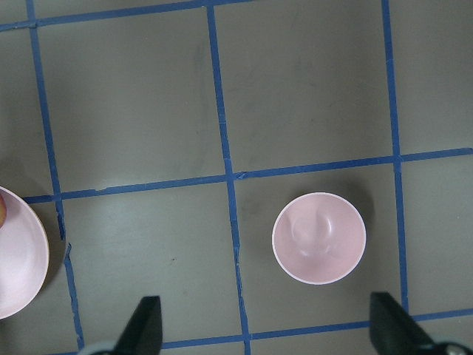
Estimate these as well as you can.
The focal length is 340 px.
Report the distance the bowl at (319, 232) lies ahead of the fingertips along the gripper's heading. -> 0.325 m
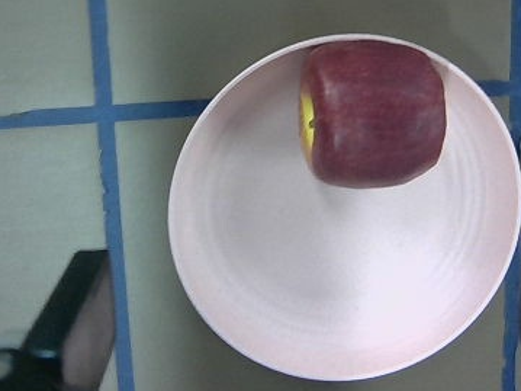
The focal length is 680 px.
Report the distance the apple lies ahead of the fingertips along the gripper's heading. -> 0.168 m
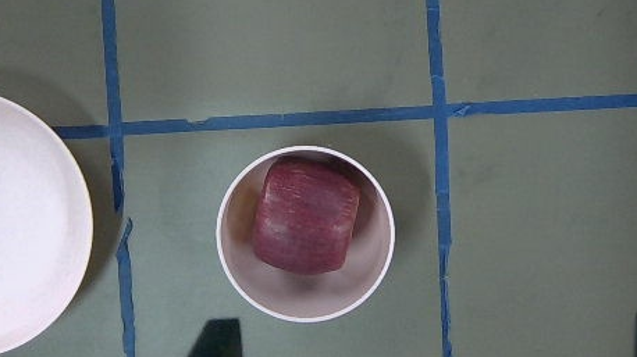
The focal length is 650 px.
Report the distance the plate at (14, 200) lies ahead of the fingertips along the gripper's heading. -> 0.319 m
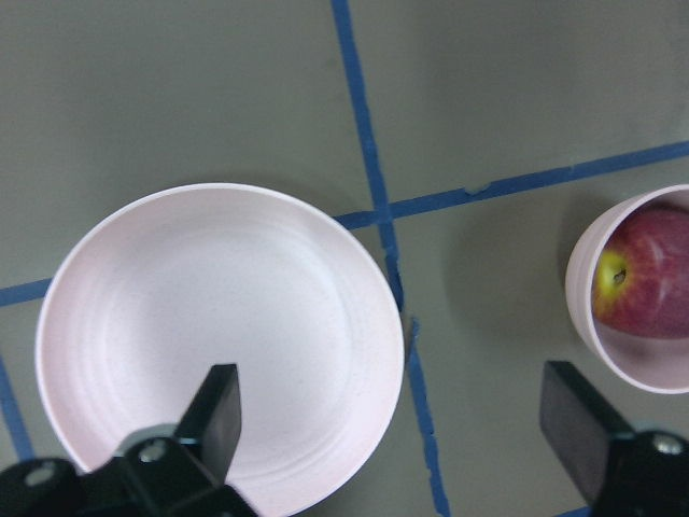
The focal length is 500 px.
Report the distance the apple lies ahead of the fingertips along the gripper's heading. -> 0.123 m
